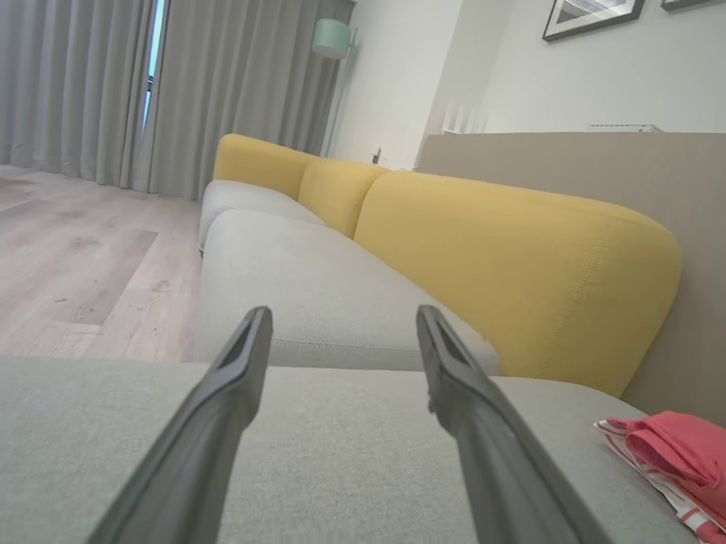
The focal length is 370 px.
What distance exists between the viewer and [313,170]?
7.979 ft

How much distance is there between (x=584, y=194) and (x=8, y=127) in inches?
148.97

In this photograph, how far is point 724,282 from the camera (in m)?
0.744

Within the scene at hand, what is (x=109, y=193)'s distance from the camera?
104.31 inches

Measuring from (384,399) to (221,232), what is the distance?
3.003 feet

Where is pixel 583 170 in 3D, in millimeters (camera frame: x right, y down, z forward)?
(616, -285, 1073)

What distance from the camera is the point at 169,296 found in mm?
1302

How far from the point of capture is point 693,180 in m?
0.825

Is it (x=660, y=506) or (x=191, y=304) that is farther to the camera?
(x=191, y=304)

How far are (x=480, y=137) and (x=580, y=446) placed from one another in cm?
135.0

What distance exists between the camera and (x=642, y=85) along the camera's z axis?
121.5 centimetres

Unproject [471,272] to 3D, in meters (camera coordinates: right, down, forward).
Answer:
(0.268, 0.001, 0.938)

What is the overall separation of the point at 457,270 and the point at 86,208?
225.3cm

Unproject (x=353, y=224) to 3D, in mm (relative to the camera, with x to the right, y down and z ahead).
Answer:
(-47, -218, 1721)

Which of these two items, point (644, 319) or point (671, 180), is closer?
point (644, 319)

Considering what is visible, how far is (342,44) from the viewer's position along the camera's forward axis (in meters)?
2.898

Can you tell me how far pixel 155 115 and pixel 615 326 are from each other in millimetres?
3450

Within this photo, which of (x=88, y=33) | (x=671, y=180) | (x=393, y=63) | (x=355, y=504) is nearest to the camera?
(x=355, y=504)

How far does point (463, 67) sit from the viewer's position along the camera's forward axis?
184.2cm

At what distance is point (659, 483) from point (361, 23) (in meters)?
3.571

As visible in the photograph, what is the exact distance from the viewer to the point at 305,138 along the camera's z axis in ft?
11.490

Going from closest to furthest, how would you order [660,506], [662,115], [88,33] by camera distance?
1. [660,506]
2. [662,115]
3. [88,33]

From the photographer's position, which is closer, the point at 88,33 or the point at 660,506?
the point at 660,506
